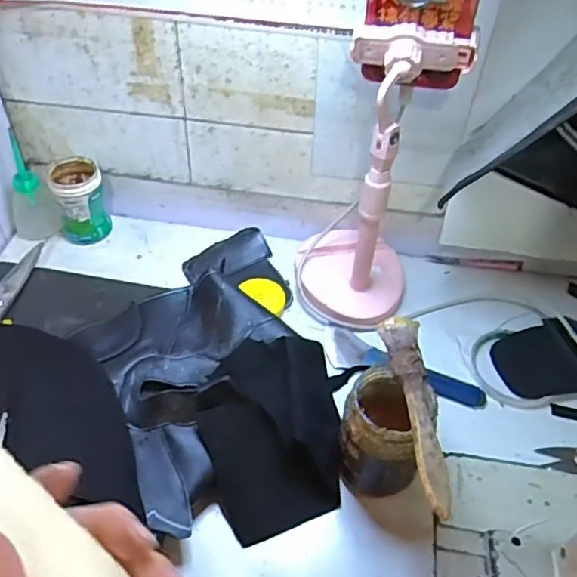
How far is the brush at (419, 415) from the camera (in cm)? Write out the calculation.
Edges: (392, 317), (449, 518)
Actual size parallel to the image plane ≈ 14.0 cm
Apparent size = sqrt((449 - 392)^2 + (518 - 317)^2) = 209 px
Focal length ≈ 590 px
Distance from the camera = focal length * actual size / apparent size = 590 * 14.0 / 209 = 39.5 cm
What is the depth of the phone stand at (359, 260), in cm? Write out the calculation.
Edges: (422, 28), (342, 327)
Actual size parallel to the image plane ≈ 27.4 cm
Apparent size = sqrt((422 - 342)^2 + (327 - 28)^2) = 310 px
Distance from the camera = focal length * actual size / apparent size = 590 * 27.4 / 310 = 52.1 cm
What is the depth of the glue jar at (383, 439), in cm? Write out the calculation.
Edges: (369, 367), (382, 497)
Actual size parallel to the image plane ≈ 9.7 cm
Apparent size = sqrt((382 - 369)^2 + (497 - 367)^2) = 131 px
Distance from the camera = focal length * actual size / apparent size = 590 * 9.7 / 131 = 43.7 cm
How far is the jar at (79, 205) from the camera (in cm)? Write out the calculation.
Edges: (68, 157), (92, 243)
Actual size parallel to the image plane ≈ 9.5 cm
Apparent size = sqrt((92 - 68)^2 + (243 - 157)^2) = 89 px
Distance from the camera = focal length * actual size / apparent size = 590 * 9.5 / 89 = 63.0 cm
